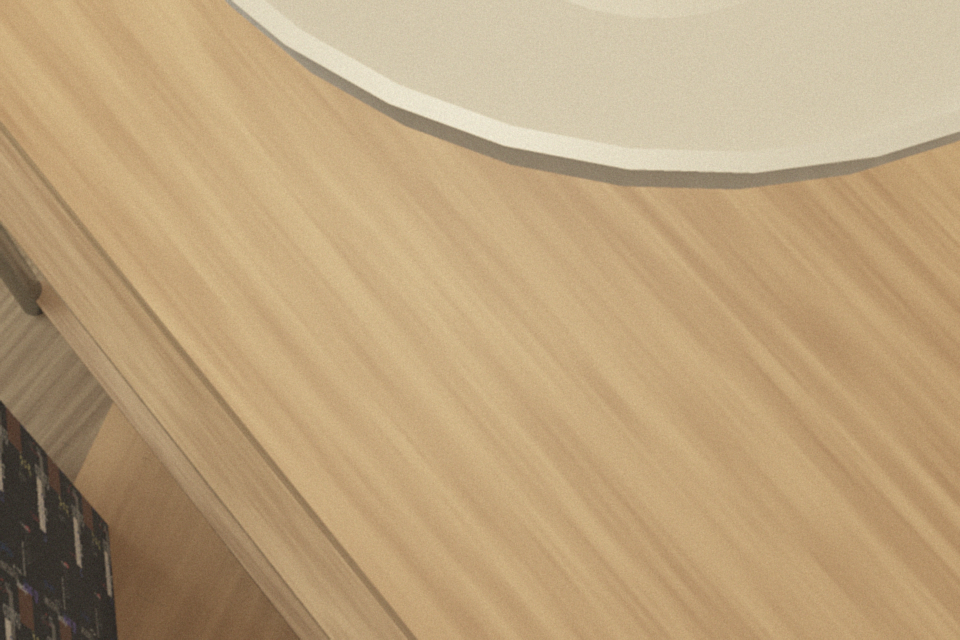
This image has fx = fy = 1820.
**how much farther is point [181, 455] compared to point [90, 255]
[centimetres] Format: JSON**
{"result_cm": 24.1}

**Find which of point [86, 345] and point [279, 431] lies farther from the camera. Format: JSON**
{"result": "point [86, 345]"}

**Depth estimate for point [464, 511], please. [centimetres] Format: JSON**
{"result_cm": 28.9}

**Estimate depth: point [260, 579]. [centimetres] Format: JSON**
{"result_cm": 79.9}

